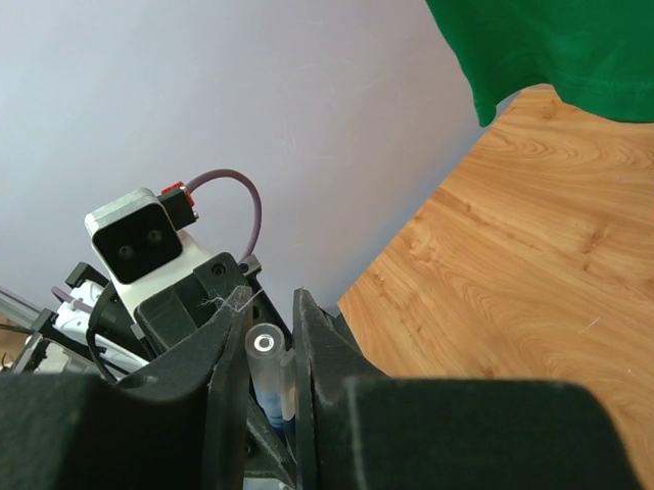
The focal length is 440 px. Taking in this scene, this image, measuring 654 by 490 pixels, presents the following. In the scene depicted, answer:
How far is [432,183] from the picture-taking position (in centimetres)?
78.9

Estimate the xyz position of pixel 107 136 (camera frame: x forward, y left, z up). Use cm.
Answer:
(65.1, 33.9, 16.9)

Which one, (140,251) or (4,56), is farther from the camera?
(4,56)

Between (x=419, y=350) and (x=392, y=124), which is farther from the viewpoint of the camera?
(x=392, y=124)

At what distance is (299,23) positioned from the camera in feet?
2.165

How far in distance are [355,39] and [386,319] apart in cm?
43.2

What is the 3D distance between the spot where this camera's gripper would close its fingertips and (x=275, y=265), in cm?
64.2

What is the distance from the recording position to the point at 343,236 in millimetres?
792

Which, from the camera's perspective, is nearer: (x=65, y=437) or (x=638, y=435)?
(x=65, y=437)

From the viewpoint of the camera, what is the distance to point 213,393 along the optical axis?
70mm

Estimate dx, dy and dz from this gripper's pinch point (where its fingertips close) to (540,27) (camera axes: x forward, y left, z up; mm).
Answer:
(106, -137, 141)

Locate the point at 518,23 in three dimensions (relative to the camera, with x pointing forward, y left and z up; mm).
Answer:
(262, -111, 129)

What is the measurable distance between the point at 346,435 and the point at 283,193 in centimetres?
72.0

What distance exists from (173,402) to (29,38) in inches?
29.00

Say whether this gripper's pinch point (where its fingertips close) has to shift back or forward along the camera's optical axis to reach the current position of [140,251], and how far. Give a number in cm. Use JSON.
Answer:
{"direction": "forward", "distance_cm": 9.0}

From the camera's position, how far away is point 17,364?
0.654 meters

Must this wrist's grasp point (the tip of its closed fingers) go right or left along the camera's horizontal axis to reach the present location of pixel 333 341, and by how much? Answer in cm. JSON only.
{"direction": "right", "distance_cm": 1.9}

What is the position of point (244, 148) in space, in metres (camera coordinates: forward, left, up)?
(0.705, 0.135, 0.157)

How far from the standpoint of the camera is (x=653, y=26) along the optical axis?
8.76 inches

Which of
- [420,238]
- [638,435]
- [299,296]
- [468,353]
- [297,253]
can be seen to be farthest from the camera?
[297,253]

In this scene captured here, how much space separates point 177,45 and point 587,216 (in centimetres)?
58.3

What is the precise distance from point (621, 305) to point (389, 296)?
32.2cm

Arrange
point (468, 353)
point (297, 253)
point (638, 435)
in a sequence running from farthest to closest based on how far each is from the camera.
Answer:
point (297, 253) > point (468, 353) > point (638, 435)

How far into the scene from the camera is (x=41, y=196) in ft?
2.155

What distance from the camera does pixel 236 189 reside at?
724 millimetres

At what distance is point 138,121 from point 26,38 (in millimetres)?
183

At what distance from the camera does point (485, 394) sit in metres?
0.034
